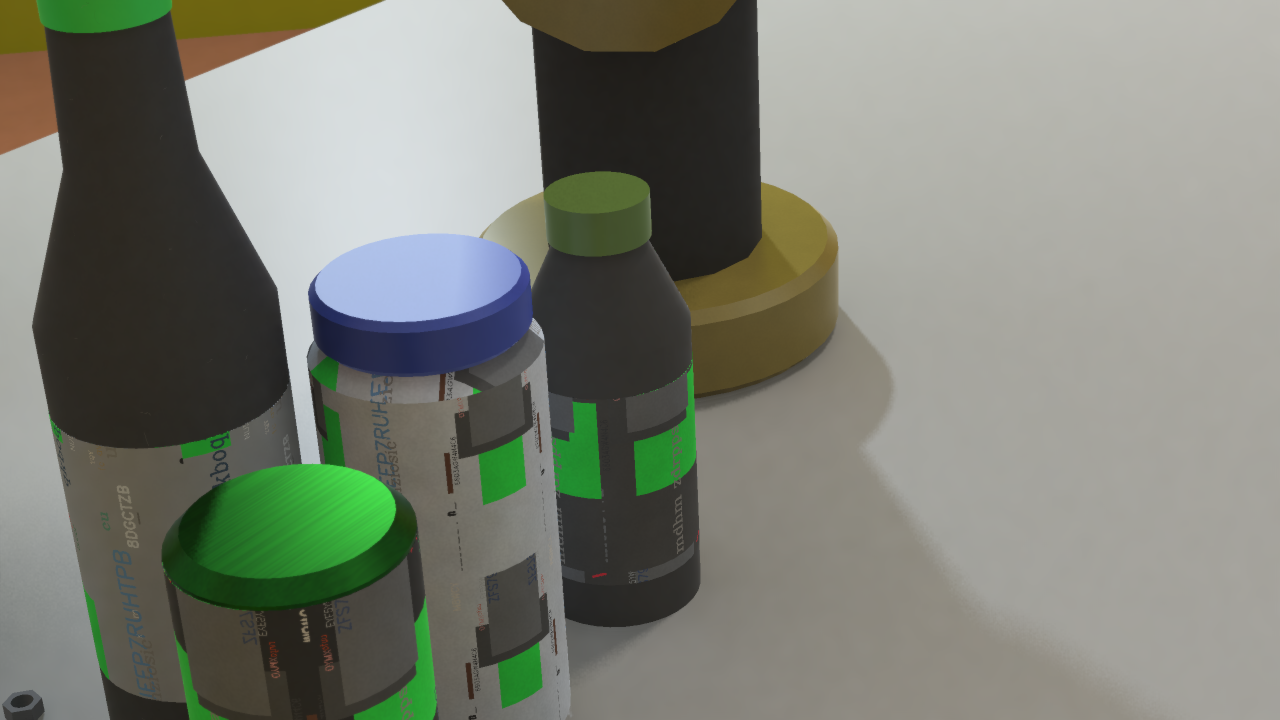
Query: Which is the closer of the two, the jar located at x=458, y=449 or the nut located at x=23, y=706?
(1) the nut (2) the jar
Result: 2
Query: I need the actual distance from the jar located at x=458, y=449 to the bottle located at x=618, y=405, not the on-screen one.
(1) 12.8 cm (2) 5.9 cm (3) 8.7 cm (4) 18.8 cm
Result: 3
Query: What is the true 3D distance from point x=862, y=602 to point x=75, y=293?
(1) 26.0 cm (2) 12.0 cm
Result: 1
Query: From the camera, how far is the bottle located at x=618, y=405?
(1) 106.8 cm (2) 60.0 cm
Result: 2
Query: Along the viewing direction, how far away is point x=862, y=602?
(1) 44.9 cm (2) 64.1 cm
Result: 2
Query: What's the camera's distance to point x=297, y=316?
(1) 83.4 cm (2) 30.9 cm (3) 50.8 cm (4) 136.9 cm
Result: 1
